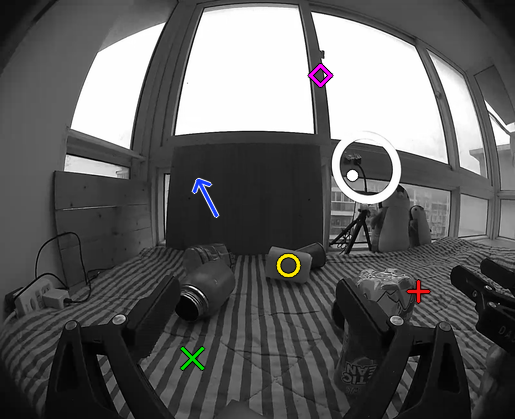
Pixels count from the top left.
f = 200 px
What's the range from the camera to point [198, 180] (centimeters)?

Its depth is about 67 centimetres.

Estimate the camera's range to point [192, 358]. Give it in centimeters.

Looks like 18 centimetres.

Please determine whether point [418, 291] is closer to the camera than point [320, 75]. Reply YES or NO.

YES.

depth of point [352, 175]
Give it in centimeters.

Estimated at 67 centimetres.

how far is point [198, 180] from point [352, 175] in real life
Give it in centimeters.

roughly 56 centimetres

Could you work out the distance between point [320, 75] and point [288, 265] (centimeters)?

81 centimetres or so.

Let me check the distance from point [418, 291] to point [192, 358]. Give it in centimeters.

I'd say 45 centimetres.

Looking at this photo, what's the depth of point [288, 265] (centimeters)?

The depth is 42 centimetres.

